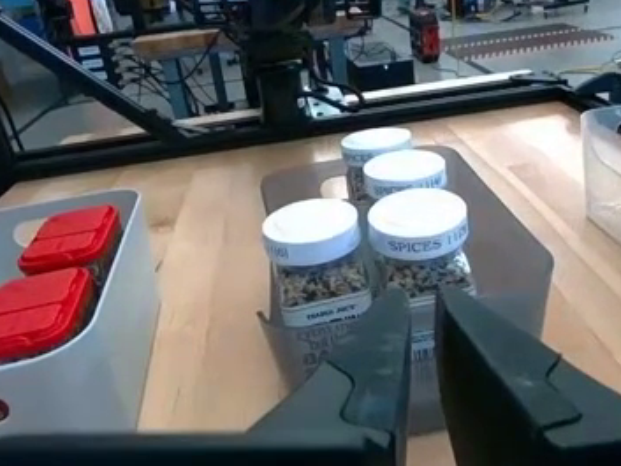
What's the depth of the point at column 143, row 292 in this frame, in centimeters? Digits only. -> 38.1
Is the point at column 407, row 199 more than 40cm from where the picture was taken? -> no
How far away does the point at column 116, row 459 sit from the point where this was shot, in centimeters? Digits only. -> 3.6
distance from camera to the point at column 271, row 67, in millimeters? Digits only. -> 701
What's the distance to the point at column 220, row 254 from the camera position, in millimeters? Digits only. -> 492
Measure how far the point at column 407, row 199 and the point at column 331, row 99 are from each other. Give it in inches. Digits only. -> 22.4
